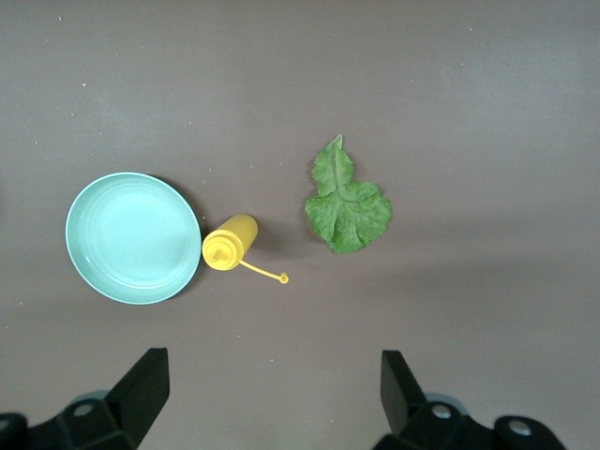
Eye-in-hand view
What's the distance from my viewpoint to the spot at pixel (478, 159) (centimetres)? Number only.
Answer: 53.1
What's the distance from my viewpoint to the spot at pixel (36, 402) (centimetres)? Number only.
Answer: 60.6
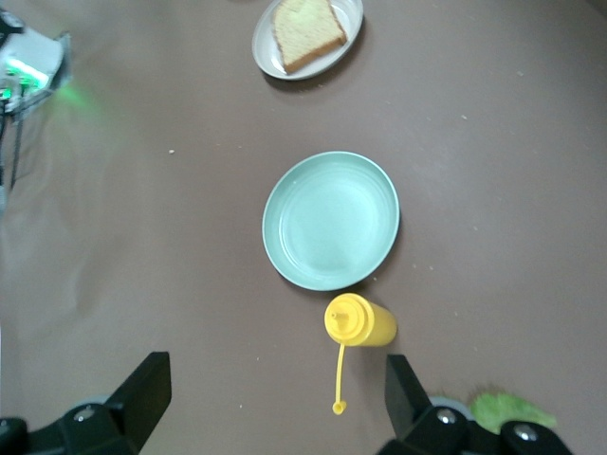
What's the distance from my viewpoint to the spot at pixel (337, 420) (centimetres)? Number only.
Answer: 45.1
What's the distance from my viewpoint to the spot at pixel (104, 27) (centimetres)? Number only.
Answer: 92.1
